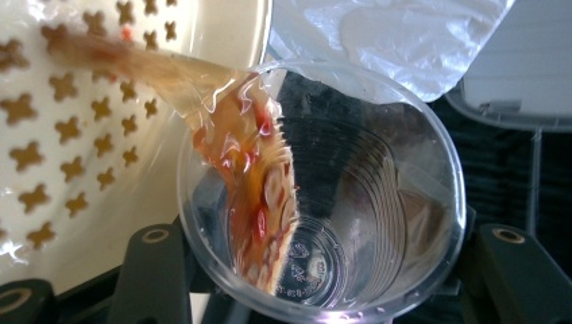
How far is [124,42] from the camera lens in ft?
0.241

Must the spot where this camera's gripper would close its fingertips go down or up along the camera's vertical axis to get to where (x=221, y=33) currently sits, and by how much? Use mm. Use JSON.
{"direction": "up", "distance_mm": 58}

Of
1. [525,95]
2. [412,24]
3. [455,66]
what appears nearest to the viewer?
[412,24]

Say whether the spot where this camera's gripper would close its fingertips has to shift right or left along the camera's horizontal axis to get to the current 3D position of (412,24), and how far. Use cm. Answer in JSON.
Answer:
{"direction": "right", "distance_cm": 7.6}

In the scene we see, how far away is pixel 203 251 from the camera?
0.235 ft

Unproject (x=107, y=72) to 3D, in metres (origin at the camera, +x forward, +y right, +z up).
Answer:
(0.068, -0.042, 0.021)

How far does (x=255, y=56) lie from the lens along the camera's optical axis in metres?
0.115

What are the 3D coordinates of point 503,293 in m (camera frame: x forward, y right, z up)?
(0.055, 0.041, -0.025)

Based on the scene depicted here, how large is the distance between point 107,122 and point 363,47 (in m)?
0.185

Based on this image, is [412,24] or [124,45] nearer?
[124,45]

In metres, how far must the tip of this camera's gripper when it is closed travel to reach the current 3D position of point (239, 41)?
0.062

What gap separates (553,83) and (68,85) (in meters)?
0.389

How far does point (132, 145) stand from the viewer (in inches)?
4.07

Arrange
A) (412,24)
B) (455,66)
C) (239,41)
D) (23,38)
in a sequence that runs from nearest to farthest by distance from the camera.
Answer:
(23,38), (239,41), (412,24), (455,66)

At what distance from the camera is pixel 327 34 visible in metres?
0.220

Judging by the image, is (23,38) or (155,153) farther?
(155,153)

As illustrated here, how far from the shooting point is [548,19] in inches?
12.17

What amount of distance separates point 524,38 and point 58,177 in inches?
16.25

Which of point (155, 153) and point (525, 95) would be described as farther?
point (525, 95)

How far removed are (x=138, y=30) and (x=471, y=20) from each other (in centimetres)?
19.7

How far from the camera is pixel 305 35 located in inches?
8.97

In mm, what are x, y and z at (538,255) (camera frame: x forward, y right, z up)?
(62, 54, -20)

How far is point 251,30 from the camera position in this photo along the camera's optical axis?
4.61 inches

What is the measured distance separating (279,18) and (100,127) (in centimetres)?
17.1

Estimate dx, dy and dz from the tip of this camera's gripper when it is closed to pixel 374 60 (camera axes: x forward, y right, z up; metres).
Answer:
(0.111, 0.059, 0.084)

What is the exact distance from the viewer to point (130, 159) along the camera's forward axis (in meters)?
0.105

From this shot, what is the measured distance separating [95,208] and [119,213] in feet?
0.062
